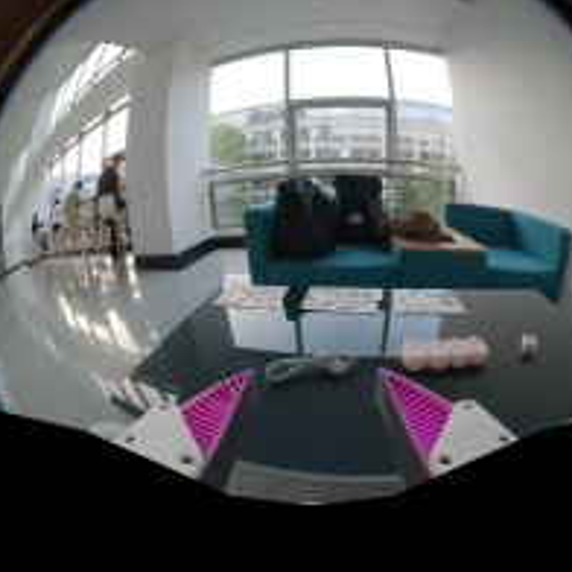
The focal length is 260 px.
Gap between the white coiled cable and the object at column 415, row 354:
9 cm
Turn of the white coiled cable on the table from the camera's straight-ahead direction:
89°
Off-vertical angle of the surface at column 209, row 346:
90°
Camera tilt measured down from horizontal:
23°
